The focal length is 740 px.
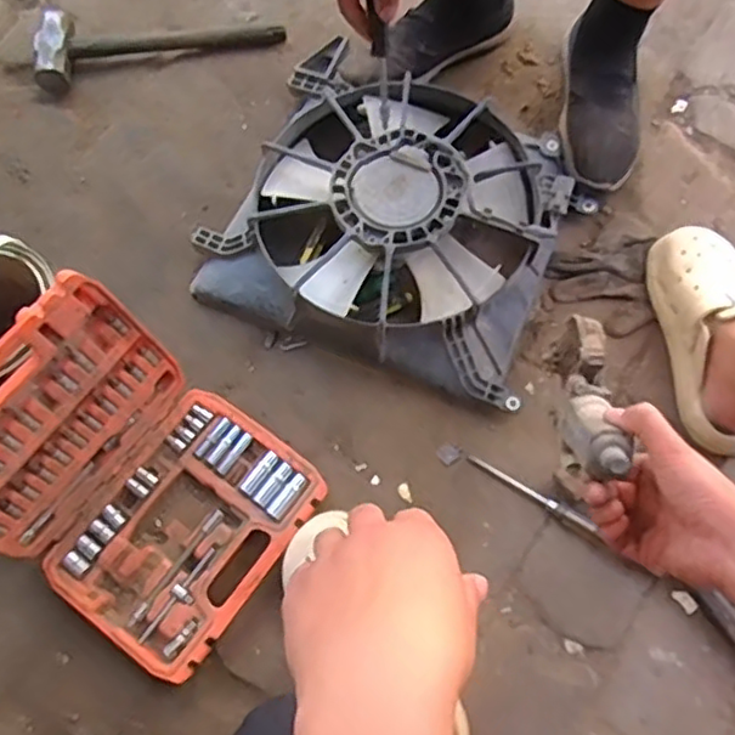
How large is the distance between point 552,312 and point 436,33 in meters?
0.381

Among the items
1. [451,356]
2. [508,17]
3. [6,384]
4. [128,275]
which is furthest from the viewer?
[508,17]

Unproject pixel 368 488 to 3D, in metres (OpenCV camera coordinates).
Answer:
(0.001, 0.131, 0.795)

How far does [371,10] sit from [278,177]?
221 mm

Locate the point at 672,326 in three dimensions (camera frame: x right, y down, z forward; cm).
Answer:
(33.9, -4.6, 82.0)

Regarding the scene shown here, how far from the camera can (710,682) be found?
27.78 inches

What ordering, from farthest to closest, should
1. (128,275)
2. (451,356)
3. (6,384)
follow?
1. (128,275)
2. (451,356)
3. (6,384)

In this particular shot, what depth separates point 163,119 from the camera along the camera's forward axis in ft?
3.208

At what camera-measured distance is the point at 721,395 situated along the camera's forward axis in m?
0.744

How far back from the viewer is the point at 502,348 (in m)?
0.823

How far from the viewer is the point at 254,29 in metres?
1.022

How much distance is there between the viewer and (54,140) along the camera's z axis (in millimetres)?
977

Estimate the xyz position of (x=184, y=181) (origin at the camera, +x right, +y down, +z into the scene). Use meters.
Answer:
(-0.234, -0.237, 0.940)

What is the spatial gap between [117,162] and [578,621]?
778 millimetres

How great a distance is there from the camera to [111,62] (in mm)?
1014

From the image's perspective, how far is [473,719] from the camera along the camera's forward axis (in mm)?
705

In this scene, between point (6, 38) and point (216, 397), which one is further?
point (6, 38)

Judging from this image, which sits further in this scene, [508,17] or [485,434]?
[508,17]

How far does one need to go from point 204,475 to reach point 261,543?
0.313 ft

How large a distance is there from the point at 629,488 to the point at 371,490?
0.337 m

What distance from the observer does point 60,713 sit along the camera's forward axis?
723 mm

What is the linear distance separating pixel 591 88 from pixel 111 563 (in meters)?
0.764

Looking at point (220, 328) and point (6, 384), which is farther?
point (220, 328)
